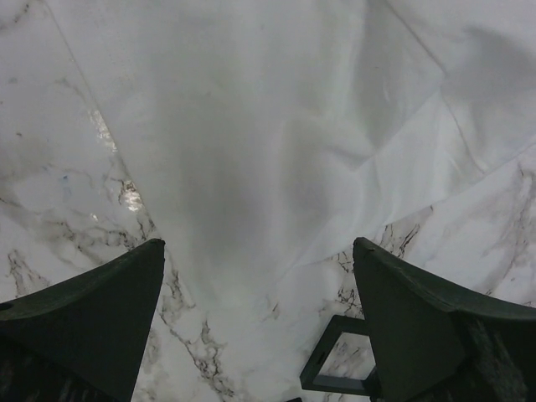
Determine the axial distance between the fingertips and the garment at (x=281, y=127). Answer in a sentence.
The remaining forward travel before the fingers are even with the garment at (x=281, y=127) is 0.067 metres.
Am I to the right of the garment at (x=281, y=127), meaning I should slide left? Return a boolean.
False
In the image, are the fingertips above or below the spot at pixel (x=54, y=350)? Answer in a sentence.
The fingertips appear above the spot at pixel (x=54, y=350) in the image.
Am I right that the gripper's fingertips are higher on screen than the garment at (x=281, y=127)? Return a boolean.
False.
